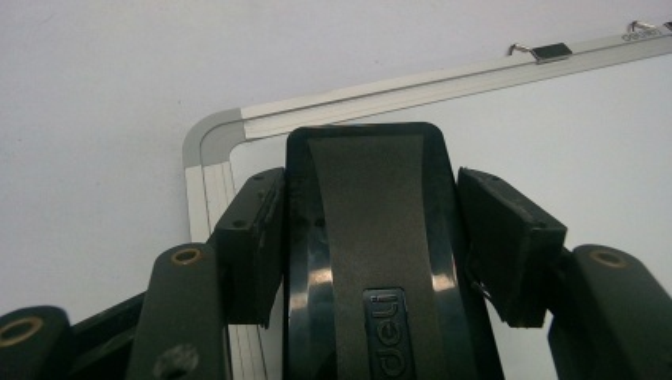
the point at (357,92) depth estimate = 15 cm
the point at (271,48) z-depth = 18 cm
distance camera to the point at (591,32) = 19 cm
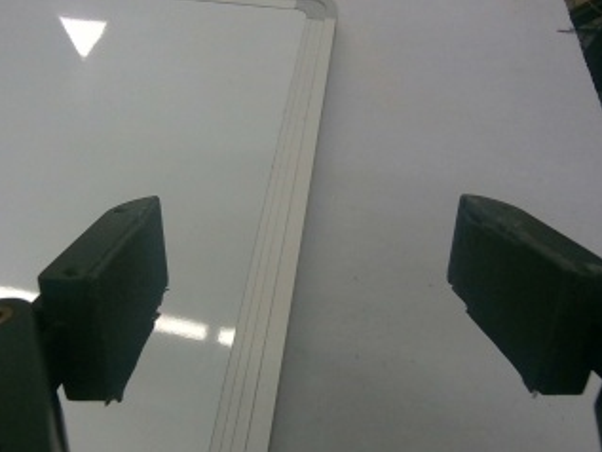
the point at (59,67) depth estimate = 20 cm
the point at (29,164) z-depth = 17 cm
distance camera to the point at (432,424) = 13 cm
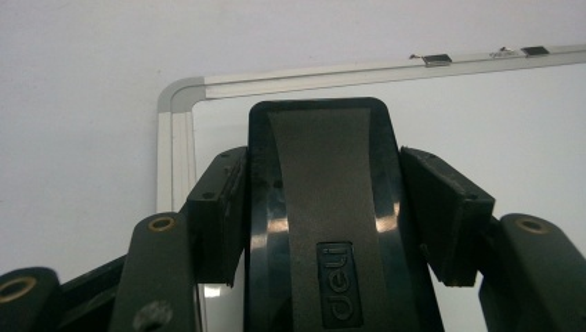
the point at (354,103) depth estimate = 11 cm
the point at (357,212) z-depth = 8 cm
distance camera to the point at (71,53) = 19 cm
